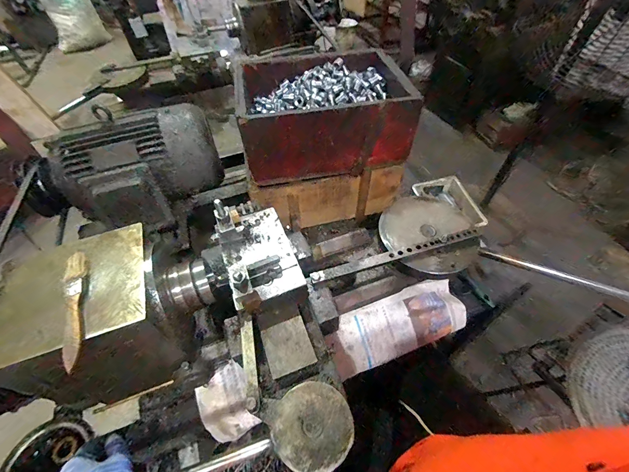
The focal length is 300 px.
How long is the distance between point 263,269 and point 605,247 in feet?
6.427

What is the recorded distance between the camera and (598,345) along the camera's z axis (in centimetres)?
65.2

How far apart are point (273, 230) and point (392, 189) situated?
35.5cm

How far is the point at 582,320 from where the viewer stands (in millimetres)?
685

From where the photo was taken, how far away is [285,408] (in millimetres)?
393

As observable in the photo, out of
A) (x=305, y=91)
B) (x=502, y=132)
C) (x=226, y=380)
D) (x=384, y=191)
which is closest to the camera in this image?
(x=226, y=380)

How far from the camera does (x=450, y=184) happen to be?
0.828m

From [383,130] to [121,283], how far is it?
20.35 inches

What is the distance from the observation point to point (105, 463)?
353mm

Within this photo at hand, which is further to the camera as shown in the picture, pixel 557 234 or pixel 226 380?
pixel 557 234

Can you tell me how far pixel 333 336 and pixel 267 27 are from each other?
1092mm

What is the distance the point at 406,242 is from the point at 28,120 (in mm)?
905

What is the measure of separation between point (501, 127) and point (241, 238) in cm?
218.3

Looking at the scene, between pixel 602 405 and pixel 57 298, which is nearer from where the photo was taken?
pixel 57 298

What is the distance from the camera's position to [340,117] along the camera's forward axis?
57.2 centimetres

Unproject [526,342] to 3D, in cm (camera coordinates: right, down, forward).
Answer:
(48.2, 24.2, 68.9)

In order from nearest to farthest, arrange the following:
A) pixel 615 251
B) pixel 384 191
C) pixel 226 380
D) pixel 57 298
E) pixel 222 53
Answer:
1. pixel 57 298
2. pixel 226 380
3. pixel 384 191
4. pixel 222 53
5. pixel 615 251

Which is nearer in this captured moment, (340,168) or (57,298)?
(57,298)

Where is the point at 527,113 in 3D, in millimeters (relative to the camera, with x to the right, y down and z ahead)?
(1461, -844, 2081)

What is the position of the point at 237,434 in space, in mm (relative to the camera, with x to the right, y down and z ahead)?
(-141, 366, 560)

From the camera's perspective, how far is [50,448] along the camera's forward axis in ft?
1.596

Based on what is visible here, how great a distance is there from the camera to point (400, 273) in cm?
57.8

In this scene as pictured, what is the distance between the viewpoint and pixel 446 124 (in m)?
2.122
